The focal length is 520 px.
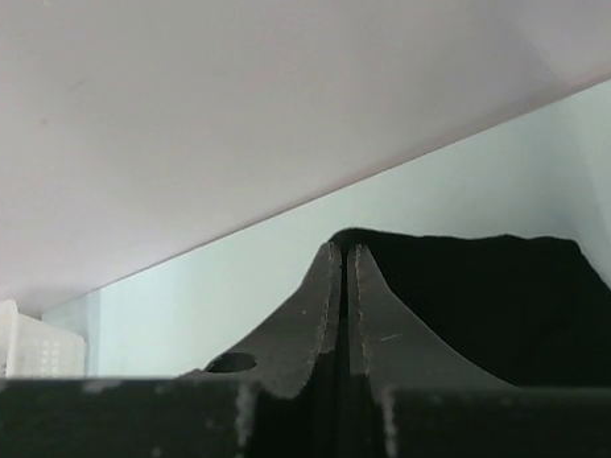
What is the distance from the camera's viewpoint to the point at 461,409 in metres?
0.034

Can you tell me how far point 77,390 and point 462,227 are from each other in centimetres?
40.4

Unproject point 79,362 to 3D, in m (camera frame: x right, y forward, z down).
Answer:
(-0.278, 0.635, 0.164)

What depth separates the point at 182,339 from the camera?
553mm

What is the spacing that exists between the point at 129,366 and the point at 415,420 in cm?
62.0

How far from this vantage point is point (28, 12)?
234 millimetres

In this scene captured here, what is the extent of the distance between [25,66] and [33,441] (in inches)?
10.79

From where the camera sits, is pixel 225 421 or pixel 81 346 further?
pixel 81 346

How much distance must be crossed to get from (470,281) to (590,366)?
10.7 centimetres

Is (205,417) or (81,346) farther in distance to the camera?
(81,346)

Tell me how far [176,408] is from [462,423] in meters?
0.020

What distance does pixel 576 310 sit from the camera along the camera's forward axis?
13.32 inches

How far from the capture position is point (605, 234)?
1.116ft

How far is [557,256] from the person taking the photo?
35.8 centimetres

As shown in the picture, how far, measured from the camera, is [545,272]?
360 millimetres

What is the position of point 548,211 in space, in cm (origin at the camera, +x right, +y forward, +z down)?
(18.2, 37.1, -1.4)

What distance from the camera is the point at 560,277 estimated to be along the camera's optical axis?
353mm

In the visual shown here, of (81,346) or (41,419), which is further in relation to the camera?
(81,346)

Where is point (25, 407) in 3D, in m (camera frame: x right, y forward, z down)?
(-0.019, 0.035, 0.012)

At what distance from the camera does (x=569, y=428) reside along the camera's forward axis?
3.2cm
